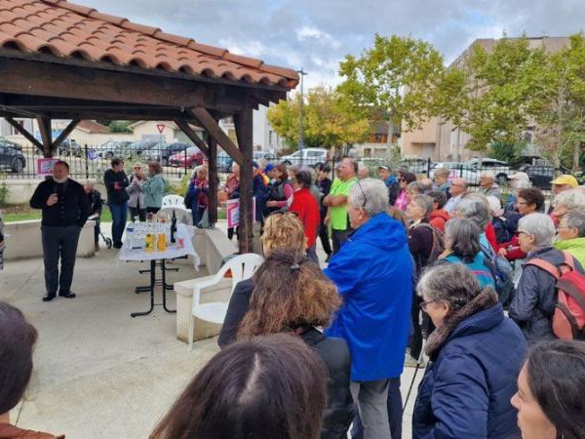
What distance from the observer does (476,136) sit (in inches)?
857

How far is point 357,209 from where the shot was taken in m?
2.77

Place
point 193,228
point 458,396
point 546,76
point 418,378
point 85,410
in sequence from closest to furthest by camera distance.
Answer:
point 458,396
point 85,410
point 418,378
point 193,228
point 546,76

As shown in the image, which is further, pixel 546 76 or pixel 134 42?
pixel 546 76

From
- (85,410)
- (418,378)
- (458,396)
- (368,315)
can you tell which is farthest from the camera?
(418,378)

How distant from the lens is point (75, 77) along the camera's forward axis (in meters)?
3.94

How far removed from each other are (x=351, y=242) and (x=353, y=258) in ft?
0.47

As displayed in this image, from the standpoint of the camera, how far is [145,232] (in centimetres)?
548

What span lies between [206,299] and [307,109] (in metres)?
36.5

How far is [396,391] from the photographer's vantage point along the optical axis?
2809 mm

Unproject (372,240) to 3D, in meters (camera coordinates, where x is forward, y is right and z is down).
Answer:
(2.57, 0.44, 0.11)

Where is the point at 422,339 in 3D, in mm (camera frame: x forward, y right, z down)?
(4610, 1262, 1167)

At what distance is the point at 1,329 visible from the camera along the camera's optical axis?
4.07ft

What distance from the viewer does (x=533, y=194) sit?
4464 mm

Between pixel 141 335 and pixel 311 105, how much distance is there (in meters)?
36.3

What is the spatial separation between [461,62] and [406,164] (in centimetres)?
2372

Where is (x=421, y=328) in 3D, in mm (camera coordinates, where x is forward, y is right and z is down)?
(4696, 1276, 1073)

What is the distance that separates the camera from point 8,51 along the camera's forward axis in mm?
3278

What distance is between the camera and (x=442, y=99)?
988 inches

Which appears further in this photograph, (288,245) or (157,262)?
(157,262)

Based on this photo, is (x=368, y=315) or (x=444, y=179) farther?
(x=444, y=179)

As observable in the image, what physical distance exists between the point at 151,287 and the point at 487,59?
2198 centimetres

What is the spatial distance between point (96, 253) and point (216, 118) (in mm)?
3514
